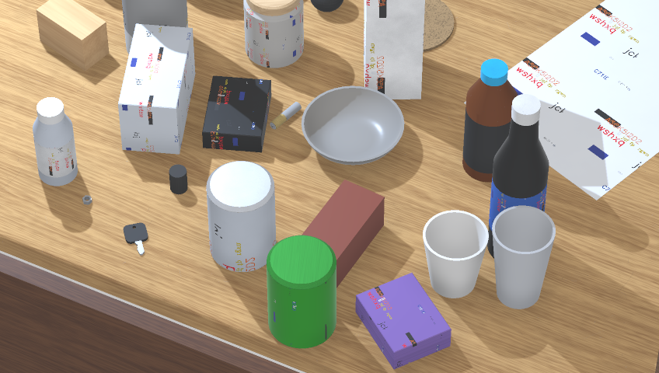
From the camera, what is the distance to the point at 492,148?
2.767 metres

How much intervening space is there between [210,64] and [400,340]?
49.0 centimetres

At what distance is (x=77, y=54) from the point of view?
9.560 ft

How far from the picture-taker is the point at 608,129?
2863 millimetres

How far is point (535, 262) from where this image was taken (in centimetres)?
261.8

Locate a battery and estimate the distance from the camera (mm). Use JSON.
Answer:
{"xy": [285, 115], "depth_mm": 2865}

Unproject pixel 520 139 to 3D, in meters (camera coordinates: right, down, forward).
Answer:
(0.201, -0.050, 2.594)

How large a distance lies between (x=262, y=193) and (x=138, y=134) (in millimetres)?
231

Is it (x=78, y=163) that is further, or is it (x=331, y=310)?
(x=78, y=163)

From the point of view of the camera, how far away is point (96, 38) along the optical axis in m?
2.909

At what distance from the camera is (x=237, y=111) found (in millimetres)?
2844

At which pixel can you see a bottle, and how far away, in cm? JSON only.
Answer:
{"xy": [486, 119], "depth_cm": 273.1}

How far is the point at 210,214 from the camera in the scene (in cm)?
267.2

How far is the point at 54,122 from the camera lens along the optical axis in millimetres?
2737

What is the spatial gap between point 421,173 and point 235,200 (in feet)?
0.888

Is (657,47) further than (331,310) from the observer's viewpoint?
Yes

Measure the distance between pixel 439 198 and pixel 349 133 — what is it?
141mm

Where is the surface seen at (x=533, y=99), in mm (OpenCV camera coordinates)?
(214, -91, 2578)
